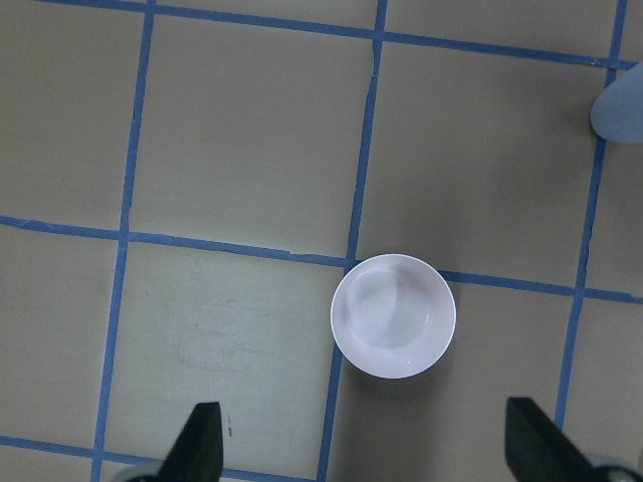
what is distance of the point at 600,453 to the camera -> Approx. 49 cm
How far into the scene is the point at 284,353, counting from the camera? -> Approx. 49 cm
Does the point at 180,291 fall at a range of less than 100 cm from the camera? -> Yes
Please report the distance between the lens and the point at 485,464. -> Approx. 49 cm
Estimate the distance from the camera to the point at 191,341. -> Approx. 49 cm
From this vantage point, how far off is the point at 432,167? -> Approx. 48 cm
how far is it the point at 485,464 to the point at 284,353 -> Approx. 24 cm
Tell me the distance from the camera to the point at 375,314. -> Approx. 49 cm
